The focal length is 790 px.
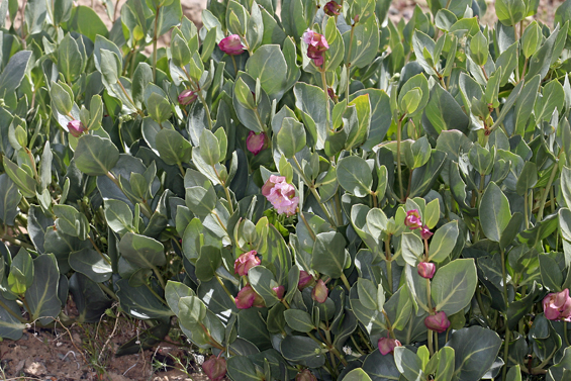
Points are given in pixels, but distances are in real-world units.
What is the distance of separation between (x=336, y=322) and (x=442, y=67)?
39.3 inches

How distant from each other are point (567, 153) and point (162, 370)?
1.27 metres

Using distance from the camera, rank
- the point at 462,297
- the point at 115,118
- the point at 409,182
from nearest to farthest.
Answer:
the point at 462,297
the point at 409,182
the point at 115,118

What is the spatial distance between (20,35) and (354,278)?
1465 mm

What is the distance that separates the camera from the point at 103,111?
222 centimetres

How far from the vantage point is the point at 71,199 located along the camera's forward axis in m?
2.27

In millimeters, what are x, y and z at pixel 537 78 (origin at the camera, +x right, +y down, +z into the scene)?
(615, -276, 1964)

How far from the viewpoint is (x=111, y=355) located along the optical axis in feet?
7.64

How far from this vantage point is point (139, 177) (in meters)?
1.98

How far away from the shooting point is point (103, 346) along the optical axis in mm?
2305

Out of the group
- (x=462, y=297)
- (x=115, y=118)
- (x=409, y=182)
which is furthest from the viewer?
(x=115, y=118)

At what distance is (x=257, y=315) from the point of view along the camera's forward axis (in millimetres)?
1968

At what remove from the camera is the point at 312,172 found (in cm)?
185

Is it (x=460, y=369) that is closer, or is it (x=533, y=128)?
(x=460, y=369)

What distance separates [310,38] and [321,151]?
0.39 m

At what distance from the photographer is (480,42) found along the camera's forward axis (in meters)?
2.17

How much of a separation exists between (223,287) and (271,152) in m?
0.40

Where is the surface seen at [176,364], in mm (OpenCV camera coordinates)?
(-322, 511, 2313)

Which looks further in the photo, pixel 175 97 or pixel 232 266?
pixel 175 97

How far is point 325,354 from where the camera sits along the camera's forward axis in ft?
6.43

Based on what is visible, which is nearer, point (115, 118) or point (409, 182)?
point (409, 182)

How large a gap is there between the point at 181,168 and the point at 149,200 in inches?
4.9

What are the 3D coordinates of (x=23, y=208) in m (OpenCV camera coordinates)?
(-0.83, 0.06, 2.43)
